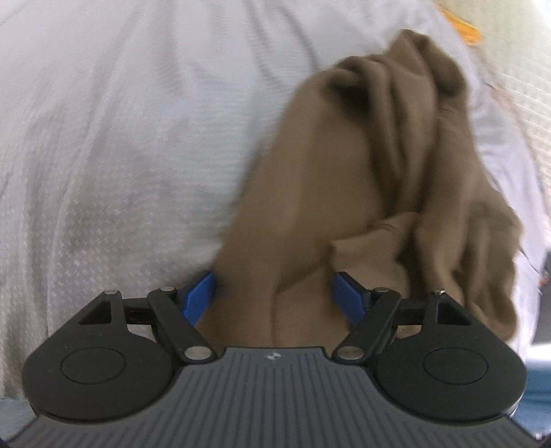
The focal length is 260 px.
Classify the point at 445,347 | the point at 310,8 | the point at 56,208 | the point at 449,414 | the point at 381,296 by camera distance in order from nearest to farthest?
the point at 449,414 → the point at 445,347 → the point at 381,296 → the point at 56,208 → the point at 310,8

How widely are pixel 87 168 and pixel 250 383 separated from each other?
0.486 feet

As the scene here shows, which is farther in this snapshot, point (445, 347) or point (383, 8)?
point (383, 8)

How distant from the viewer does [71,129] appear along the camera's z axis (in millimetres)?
121

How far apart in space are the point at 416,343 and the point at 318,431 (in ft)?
0.128

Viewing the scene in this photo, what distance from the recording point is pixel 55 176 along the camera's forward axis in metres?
0.114

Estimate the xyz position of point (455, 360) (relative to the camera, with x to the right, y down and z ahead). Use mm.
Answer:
(48, 37, 50)

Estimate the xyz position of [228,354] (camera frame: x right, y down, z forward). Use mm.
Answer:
(-12, 35, 62)

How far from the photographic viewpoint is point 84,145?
0.414 ft

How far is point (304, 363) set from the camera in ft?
0.193

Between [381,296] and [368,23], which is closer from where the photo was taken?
[381,296]

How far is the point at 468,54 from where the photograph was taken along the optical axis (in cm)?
42.2

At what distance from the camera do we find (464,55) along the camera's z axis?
0.421 meters

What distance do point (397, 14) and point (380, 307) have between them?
589 mm

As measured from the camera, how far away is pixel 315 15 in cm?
27.7

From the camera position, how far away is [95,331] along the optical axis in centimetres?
6.1

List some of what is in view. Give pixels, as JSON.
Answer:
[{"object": "white dotted bedsheet", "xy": [121, 138]}, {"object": "crumpled brown hoodie", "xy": [379, 155]}]

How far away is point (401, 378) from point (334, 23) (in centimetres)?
40.9
